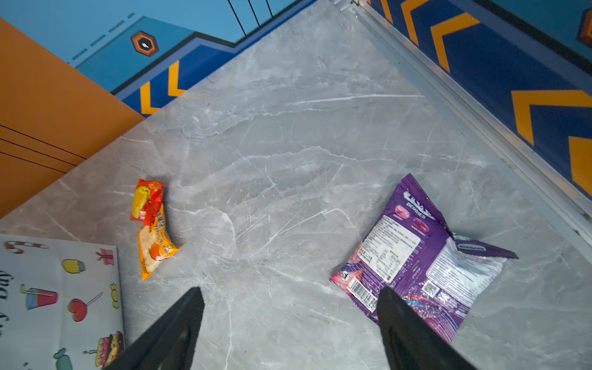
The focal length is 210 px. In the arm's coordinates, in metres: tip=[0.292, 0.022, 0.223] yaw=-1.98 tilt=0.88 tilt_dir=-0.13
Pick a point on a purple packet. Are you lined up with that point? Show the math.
Purple packet: pixel (436, 266)
Going straight down, the gripper lands at: (335, 276)
Error right in the image ~ 0.108 m
Error up in the image ~ 0.011 m
Image right, in the arm's axes = (cos(yaw), sin(yaw)) = (cos(-1.98), sin(-1.98)) = (-0.398, -0.917)
Image up, in the arm's axes = (-sin(yaw), cos(yaw)) = (0.917, -0.398)
Move = error right * image right + error up * image up = 0.108 * (-0.398, -0.917) + 0.011 * (0.917, -0.398) = (-0.033, -0.103) m
Goal = tip + move = (0.292, 0.022) + (-0.033, -0.103) = (0.259, -0.081) m
Length of the move = sqrt((-0.033)**2 + (-0.103)**2) = 0.108 m
Lined up (within 0.02 m)? 0.108 >= 0.02, so no
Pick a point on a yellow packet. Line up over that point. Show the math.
Yellow packet: pixel (157, 247)
Going straight down, the gripper lands at: (335, 276)
Error right in the image ~ -0.296 m
Error up in the image ~ 0.042 m
Image right, in the arm's axes = (cos(yaw), sin(yaw)) = (cos(-1.98), sin(-1.98)) = (-0.398, -0.917)
Image up, in the arm's axes = (-sin(yaw), cos(yaw)) = (0.917, -0.398)
Move = error right * image right + error up * image up = -0.296 * (-0.398, -0.917) + 0.042 * (0.917, -0.398) = (0.156, 0.255) m
Goal = tip + move = (0.292, 0.022) + (0.156, 0.255) = (0.448, 0.277) m
Length of the move = sqrt(0.156**2 + 0.255**2) = 0.299 m
Lined up before the move (within 0.02 m)? 0.299 >= 0.02, so no
